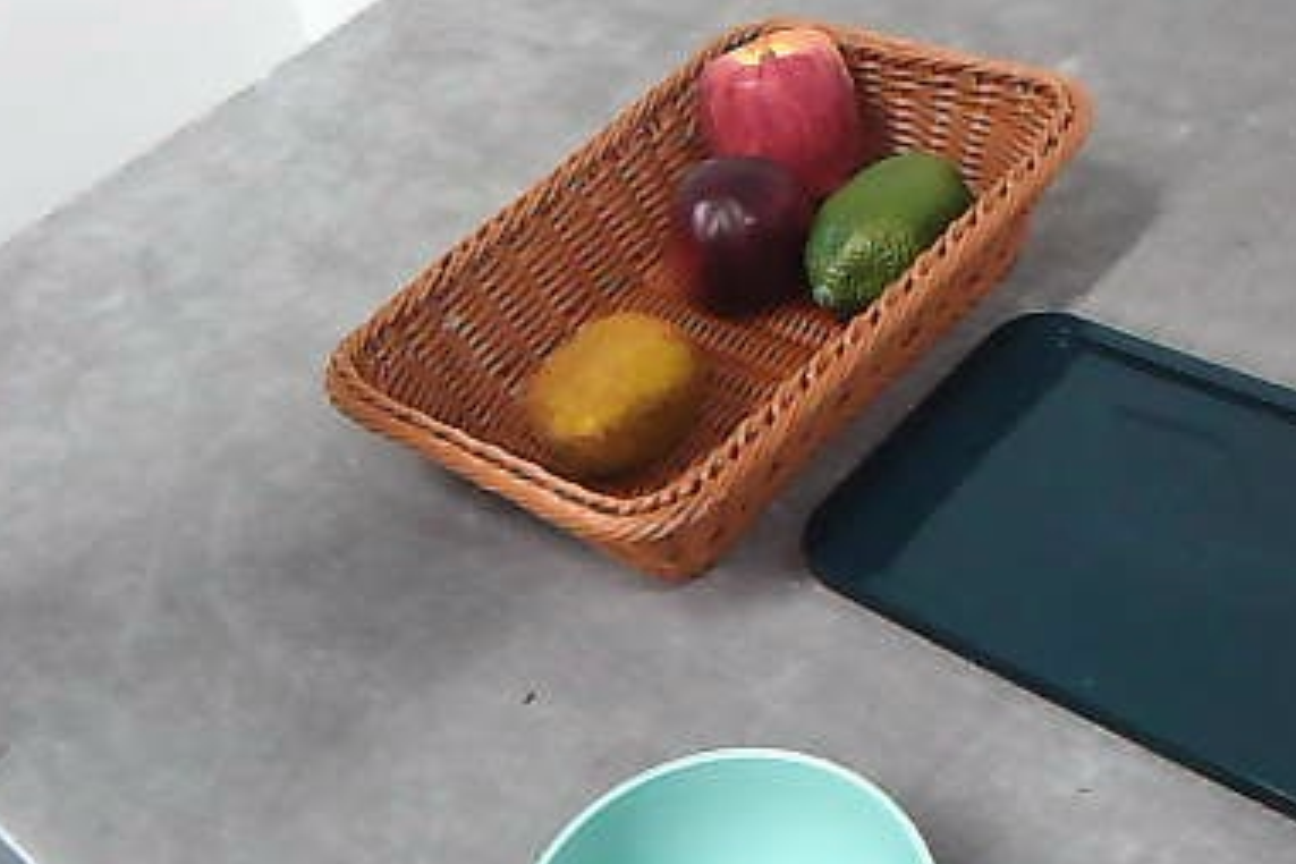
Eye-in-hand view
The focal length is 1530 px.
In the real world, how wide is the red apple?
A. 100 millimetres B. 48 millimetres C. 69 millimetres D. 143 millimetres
C
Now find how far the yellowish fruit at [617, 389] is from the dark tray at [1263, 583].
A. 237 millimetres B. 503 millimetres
A
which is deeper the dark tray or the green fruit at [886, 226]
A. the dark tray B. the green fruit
B
